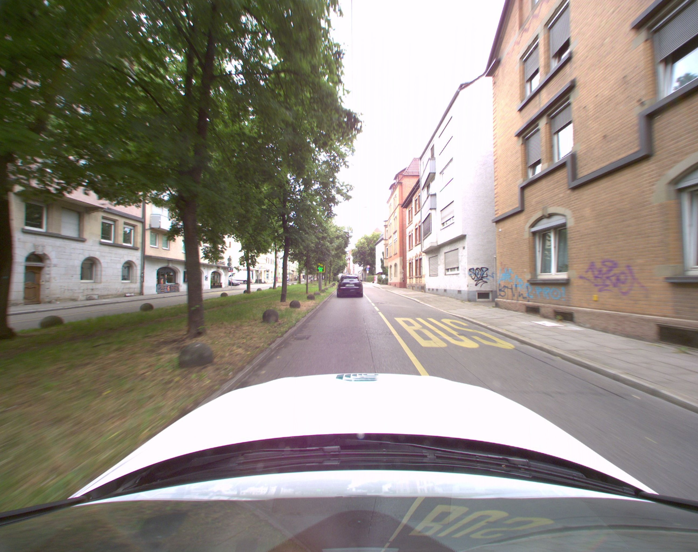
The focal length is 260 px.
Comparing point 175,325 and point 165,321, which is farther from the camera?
point 165,321

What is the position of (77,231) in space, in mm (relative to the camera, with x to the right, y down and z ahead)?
(-18766, -2872, 17713)

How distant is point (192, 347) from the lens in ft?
15.8

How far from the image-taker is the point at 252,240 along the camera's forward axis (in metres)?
15.8

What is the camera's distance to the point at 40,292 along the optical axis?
15827 millimetres

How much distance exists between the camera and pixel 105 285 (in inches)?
767

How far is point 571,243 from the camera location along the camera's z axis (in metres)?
7.77

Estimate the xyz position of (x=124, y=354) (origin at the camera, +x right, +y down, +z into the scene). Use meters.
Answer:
(-4.05, 1.39, 4.60)

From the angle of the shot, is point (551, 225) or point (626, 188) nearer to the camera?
point (626, 188)

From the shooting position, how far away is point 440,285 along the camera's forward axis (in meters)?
19.4

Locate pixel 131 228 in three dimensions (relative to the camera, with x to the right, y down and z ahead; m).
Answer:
(-18.85, -3.83, 22.11)

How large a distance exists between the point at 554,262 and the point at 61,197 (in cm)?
1507

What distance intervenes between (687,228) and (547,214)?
3.60 m

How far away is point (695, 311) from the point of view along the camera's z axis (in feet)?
16.3

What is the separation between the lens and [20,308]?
13.7 meters

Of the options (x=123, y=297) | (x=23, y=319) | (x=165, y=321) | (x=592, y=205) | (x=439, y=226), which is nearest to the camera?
(x=592, y=205)

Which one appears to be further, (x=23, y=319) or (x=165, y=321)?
(x=23, y=319)

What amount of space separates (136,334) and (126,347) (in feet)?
4.43

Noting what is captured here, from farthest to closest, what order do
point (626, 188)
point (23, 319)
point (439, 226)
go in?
1. point (439, 226)
2. point (23, 319)
3. point (626, 188)

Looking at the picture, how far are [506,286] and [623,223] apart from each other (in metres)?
5.16

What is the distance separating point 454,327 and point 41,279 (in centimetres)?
2343

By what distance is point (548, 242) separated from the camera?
9.45m

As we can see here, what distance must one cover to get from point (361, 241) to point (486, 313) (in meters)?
70.1
